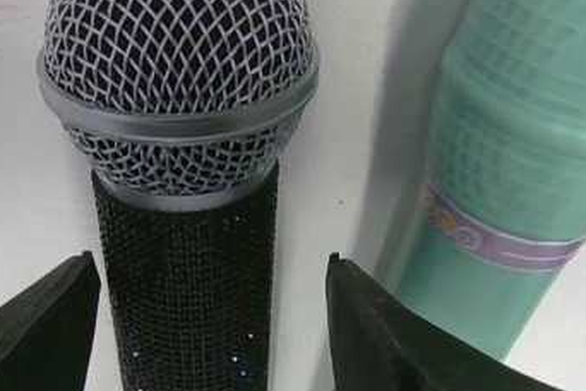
green microphone visible?

Yep

Locate the black glitter microphone and estimate the distance from the camera (centimetres). Answer "n/a" if you can't see it.

[185, 201], 12.0 centimetres

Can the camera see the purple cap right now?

Nope

